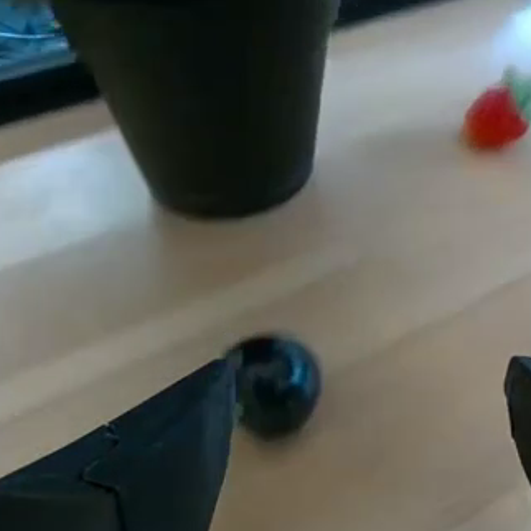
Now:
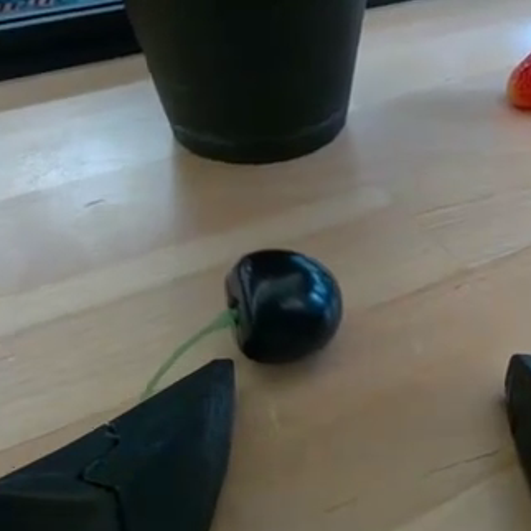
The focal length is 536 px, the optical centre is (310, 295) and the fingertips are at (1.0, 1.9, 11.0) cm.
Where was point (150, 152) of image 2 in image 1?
[132, 210]
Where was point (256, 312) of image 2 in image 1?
[242, 394]
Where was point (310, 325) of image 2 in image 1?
[294, 404]
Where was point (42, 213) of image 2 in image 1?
[37, 284]
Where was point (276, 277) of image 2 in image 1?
[263, 364]
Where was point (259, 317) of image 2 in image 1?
[245, 398]
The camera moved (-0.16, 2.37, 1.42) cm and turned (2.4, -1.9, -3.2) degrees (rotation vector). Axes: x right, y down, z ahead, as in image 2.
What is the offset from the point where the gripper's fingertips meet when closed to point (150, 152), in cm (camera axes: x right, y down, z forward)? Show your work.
Same point in image 1: (132, 210)
Lens distortion: small
Corrected for the turn = (132, 210) rotated by (-2.4, 1.9, 3.2) degrees = (157, 224)
Disparity in y = 224 - 152 = 72 px
Pixels from centre = 224 - 295 = -71 px
Depth = (focal length × move down - pixels from centre × move ahead) / disparity = (536 × 2.37 - (-71) × 1.42) / 72 = (1270.32 - (-100.82)) / 72 = 1371.14 / 72 = 19.0 cm
Right of the camera = (x - centre x) × depth / focal length = (150 - 310) × 19.0 / 536 = -5.7 cm
Down from the camera = (y - centre y) × depth / focal length = (152 - 295) × 19.0 / 536 = -5.1 cm
From the fingertips = (right, down, depth) - fingertips = (-5.7, -5.1, 19.0) - (1.0, 1.9, 11.0) = (-6.7, -7.0, 8.0) cm
Between the fingers? no
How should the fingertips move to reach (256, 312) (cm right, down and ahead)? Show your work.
Same point in image 1: (242, 394)
Lens distortion: small
Corrected for the turn = (242, 394) rotated by (-2.4, 1.9, 3.2) degrees = (253, 413)
Disparity in y = 413 - 312 = 101 px
Pixels from centre = 413 - 295 = 118 px
Depth = (focal length × move down - pixels from centre × move ahead) / disparity = (536 × 2.37 - 118 × 1.42) / 101 = (1270.32 - 167.56) / 101 = 1102.76 / 101 = 10.9 cm
Right of the camera = (x - centre x) × depth / focal length = (256 - 310) × 10.9 / 536 = -1.1 cm
Down from the camera = (y - centre y) × depth / focal length = (312 - 295) × 10.9 / 536 = 0.3 cm
From the fingertips = (right, down, depth) - fingertips = (-1.1, 0.3, 10.9) - (1.0, 1.9, 11.0) = (-2.1, -1.6, -0.1) cm
Between the fingers? maybe
